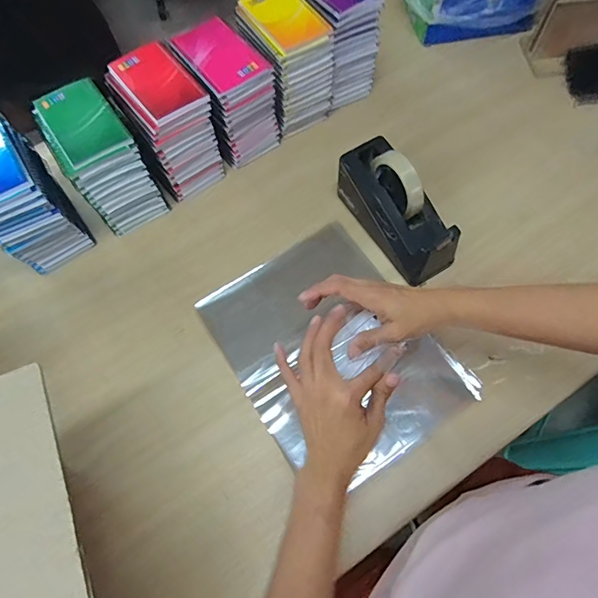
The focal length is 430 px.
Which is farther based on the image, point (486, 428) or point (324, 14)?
point (324, 14)

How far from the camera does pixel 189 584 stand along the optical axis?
54.8 cm

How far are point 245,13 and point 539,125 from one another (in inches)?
20.51

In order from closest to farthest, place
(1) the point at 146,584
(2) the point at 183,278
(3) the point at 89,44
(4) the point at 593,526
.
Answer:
(4) the point at 593,526 < (1) the point at 146,584 < (2) the point at 183,278 < (3) the point at 89,44

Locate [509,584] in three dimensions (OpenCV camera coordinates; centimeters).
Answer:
(10.0, 13.5, 20.3)

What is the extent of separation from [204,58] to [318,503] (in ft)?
1.931

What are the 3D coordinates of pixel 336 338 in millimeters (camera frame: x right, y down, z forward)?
(41, 43, 467)

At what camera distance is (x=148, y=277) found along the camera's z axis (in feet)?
2.231

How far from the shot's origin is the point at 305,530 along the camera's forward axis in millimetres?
369

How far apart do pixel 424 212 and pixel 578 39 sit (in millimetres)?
542

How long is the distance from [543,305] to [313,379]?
22.5 cm

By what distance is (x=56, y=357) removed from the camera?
62.7cm

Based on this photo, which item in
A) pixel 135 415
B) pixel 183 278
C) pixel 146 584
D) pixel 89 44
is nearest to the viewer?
pixel 146 584

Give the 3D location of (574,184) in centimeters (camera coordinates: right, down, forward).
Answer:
(45.1, -18.6, 69.7)

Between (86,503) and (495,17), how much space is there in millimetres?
1055

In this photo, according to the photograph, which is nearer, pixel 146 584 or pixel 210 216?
pixel 146 584

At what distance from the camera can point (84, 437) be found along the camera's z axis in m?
0.578

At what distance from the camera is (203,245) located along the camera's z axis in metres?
0.709

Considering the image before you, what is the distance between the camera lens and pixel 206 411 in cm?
64.3

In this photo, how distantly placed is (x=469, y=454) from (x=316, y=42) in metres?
0.600

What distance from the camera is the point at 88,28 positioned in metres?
2.003

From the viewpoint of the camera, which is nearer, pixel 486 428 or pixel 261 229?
pixel 486 428

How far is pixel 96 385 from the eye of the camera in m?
0.619
